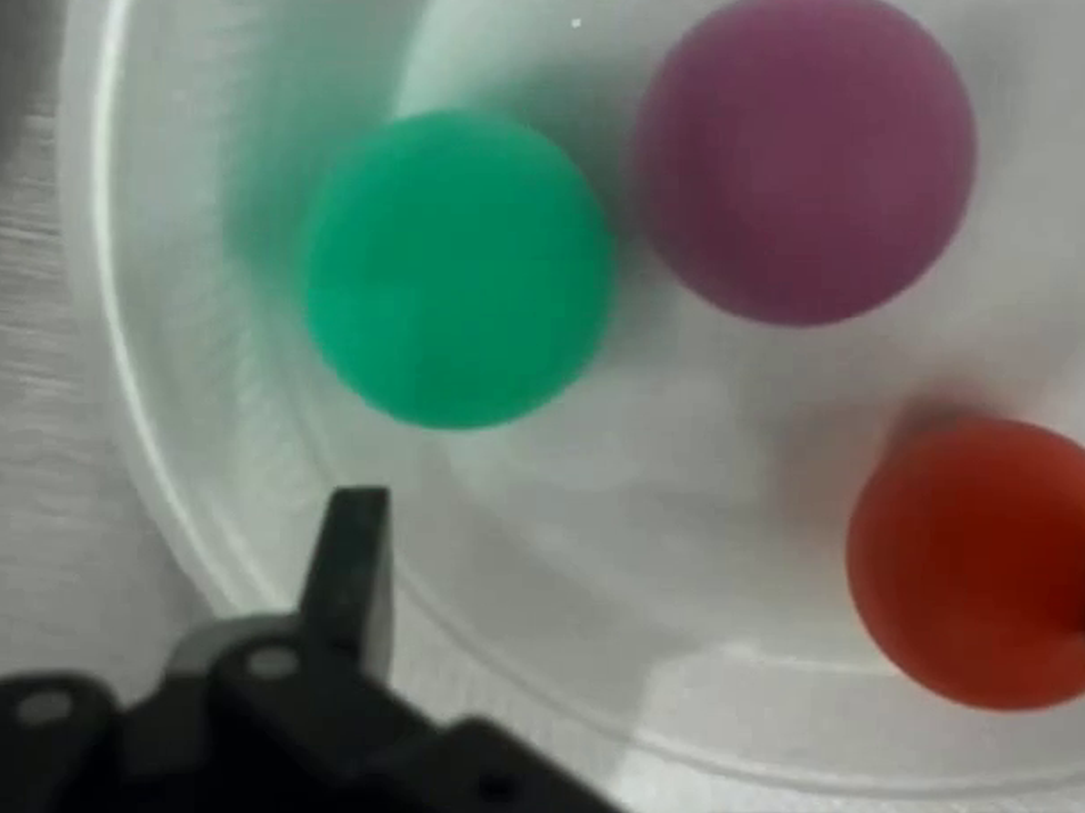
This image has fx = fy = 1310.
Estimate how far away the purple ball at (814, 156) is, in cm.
14.9
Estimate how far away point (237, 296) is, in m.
0.18
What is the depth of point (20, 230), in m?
0.20
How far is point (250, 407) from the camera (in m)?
0.19
